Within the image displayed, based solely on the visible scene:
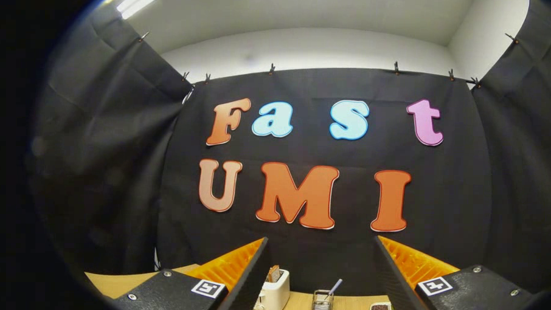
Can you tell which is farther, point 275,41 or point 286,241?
point 275,41

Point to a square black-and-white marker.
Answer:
[209, 287]

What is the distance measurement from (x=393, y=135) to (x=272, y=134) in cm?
56.2

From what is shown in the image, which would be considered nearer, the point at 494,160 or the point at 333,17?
the point at 494,160

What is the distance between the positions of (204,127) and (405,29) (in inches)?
91.27

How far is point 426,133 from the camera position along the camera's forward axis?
0.690 metres

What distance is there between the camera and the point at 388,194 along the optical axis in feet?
2.183

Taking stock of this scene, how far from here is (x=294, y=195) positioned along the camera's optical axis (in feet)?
2.629

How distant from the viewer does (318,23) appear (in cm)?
178.7

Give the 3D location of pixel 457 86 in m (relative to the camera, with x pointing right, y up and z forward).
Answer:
(0.996, 0.480, 0.710)

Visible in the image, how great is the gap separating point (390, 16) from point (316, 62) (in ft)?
3.580

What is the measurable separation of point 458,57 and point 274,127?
220.5cm

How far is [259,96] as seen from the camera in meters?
1.117

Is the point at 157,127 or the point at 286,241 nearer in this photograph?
the point at 286,241

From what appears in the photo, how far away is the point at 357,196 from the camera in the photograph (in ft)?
2.327

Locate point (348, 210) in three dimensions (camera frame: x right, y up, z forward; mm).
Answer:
(272, -246, 704)

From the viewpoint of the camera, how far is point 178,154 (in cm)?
117.6

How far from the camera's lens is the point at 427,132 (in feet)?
2.262
